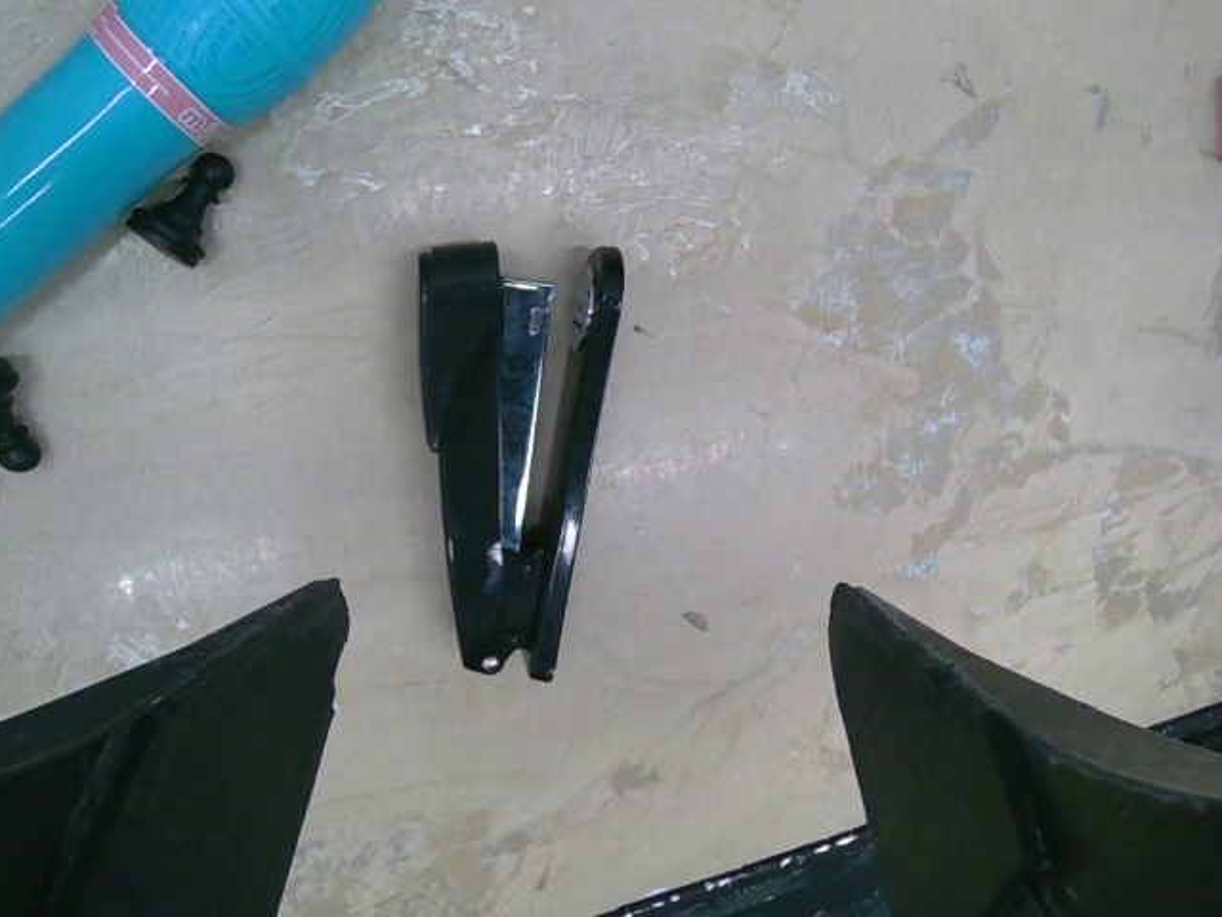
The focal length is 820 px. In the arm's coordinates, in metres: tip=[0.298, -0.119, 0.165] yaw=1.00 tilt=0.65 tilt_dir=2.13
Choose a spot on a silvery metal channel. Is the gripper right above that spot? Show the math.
Silvery metal channel: at (526, 426)
Spot straight below the gripper: (479, 442)
Gap right in the picture ≈ 0.015 m
Gap up in the picture ≈ 0.004 m
Picture right, in the arm's axes = (cos(yaw), sin(yaw)) = (cos(1.00), sin(1.00)) = (0.540, 0.841)
Picture up, in the arm's axes = (-sin(yaw), cos(yaw)) = (-0.841, 0.540)
Move = gap right × picture right + gap up × picture up = 0.015 × (0.540, 0.841) + 0.004 × (-0.841, 0.540) = (0.005, 0.015) m
Target = tip + move = (0.298, -0.119) + (0.005, 0.015) = (0.303, -0.104) m
Length of the move = √(0.005² + 0.015²) = 0.016 m
Lined up (within 0.02 m)? 0.016 < 0.02, so yes
